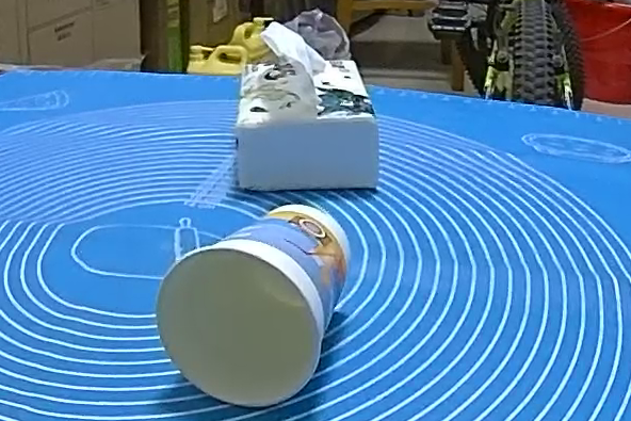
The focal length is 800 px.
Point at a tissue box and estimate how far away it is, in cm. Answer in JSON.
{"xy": [287, 146], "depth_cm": 48.5}
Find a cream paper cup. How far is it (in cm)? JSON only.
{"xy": [245, 310], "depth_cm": 30.4}
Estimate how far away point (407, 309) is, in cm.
39.0
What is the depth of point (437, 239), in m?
0.453
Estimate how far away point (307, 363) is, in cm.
30.6
